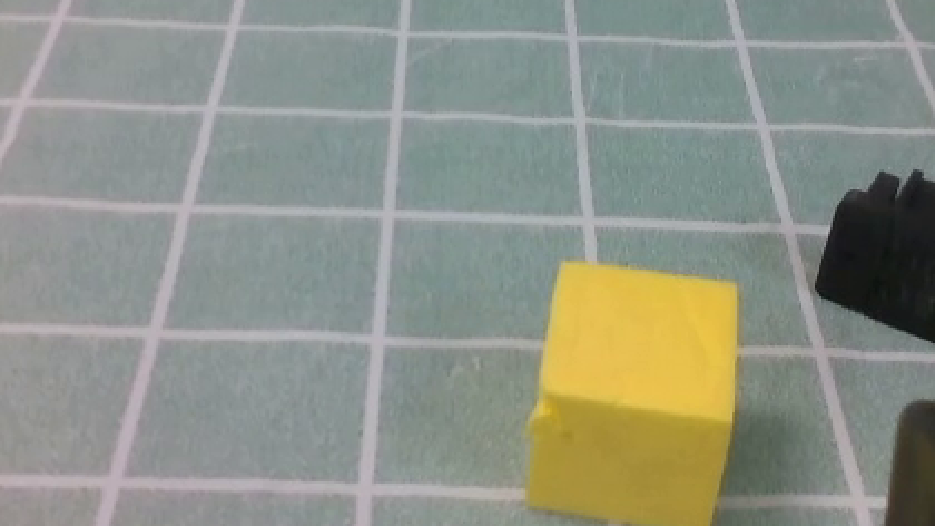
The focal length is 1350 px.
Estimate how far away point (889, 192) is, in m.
0.296
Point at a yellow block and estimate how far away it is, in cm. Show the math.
Pixel: (633, 388)
Edges: (614, 523), (656, 272)
Size in pixels = √((656 - 614)² + (523 - 272)²) = 254 px
Real size ≈ 4.8 cm
Distance from the camera = focal length × real size / size in pixels = 1350 × 4.8 / 254 = 25.5 cm
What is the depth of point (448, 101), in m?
0.361
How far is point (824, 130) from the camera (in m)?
0.356
